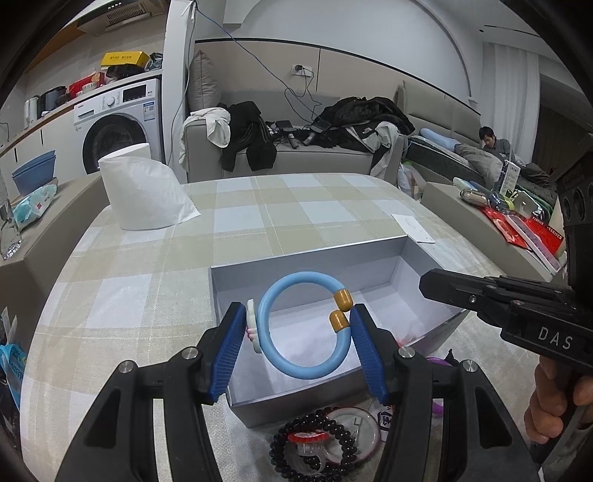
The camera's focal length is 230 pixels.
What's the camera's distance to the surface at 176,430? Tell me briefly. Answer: Somewhere near 0.039 m.
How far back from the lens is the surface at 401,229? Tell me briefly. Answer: Maybe 0.339 m.
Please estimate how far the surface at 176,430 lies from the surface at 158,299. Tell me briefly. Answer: Around 0.187 m, point to point.
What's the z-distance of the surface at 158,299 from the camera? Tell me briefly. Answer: The depth is 0.194 m.
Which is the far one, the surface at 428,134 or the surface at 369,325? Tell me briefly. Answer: The more distant is the surface at 428,134.
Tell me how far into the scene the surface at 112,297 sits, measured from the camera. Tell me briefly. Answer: 0.183 m from the camera.
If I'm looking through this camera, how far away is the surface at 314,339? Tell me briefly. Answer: About 0.177 m from the camera.
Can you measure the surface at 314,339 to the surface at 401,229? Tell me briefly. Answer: ~0.250 m
